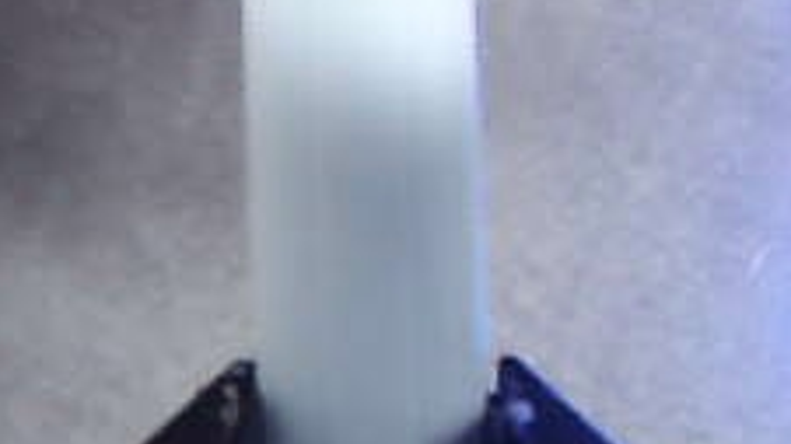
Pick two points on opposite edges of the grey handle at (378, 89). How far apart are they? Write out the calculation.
True span ≈ 1.7 cm
Edge pixels: (247, 94), (478, 86)
Apparent span = √((478 - 247)² + (94 - 86)²) = 231 px
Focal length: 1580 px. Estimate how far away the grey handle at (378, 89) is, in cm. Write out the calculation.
Depth = focal length × true span / apparent span = 1580 × 1.7 / 231 = 11.6 cm
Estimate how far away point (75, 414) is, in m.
0.251
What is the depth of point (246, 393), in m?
0.123
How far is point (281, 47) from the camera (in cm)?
11.4
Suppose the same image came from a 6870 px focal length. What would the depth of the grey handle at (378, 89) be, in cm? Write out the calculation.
Depth = focal length × true span / apparent span = 6870 × 1.7 / 231 = 50.6 cm
